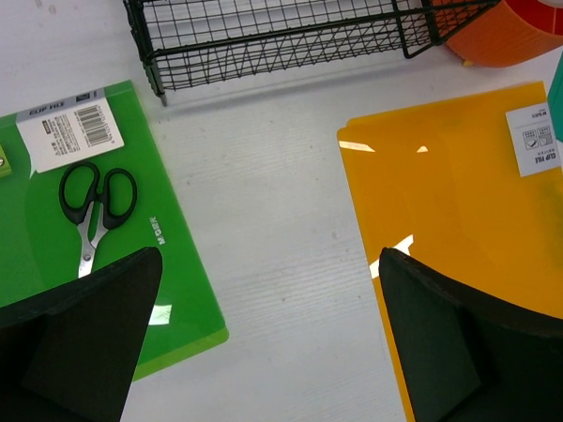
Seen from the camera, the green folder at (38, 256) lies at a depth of 30 cm.
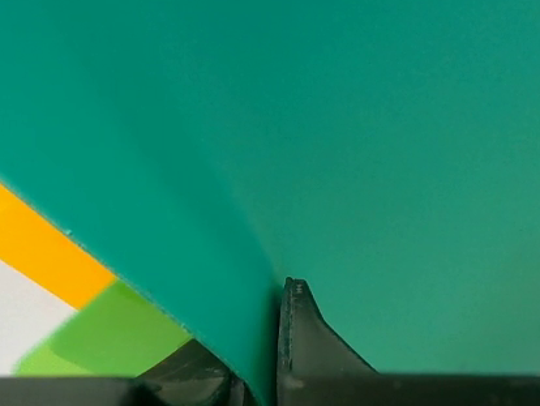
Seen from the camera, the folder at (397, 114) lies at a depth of 12 cm.
